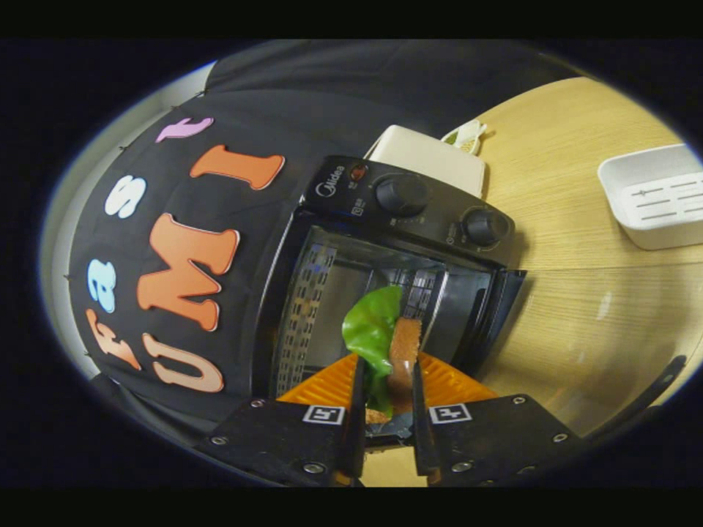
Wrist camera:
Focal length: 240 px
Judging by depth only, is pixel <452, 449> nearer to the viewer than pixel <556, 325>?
Yes.
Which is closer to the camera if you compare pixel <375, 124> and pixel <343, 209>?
Pixel <343, 209>.
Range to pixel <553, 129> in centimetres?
16.2 cm.
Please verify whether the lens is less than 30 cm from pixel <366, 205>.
Yes.
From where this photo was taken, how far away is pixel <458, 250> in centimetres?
16.7 cm.
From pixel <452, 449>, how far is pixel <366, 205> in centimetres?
15.2 cm.
